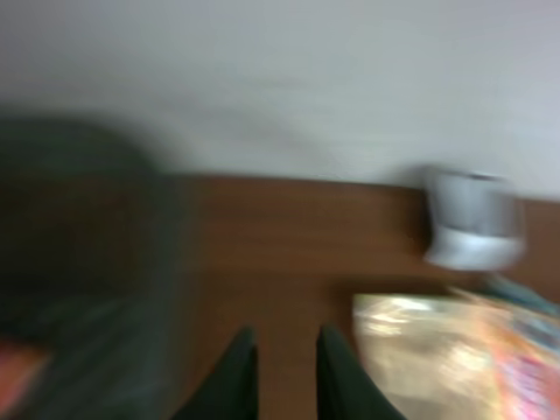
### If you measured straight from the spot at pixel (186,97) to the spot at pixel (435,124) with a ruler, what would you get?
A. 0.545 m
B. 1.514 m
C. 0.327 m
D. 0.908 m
C

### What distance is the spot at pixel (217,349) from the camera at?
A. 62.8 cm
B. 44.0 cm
B

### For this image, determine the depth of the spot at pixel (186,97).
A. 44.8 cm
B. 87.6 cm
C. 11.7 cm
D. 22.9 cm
A

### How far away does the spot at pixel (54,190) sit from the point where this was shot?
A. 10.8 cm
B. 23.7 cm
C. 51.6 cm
C

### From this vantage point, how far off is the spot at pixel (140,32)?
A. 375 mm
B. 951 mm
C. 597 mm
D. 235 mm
A

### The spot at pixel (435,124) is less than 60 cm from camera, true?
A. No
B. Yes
B

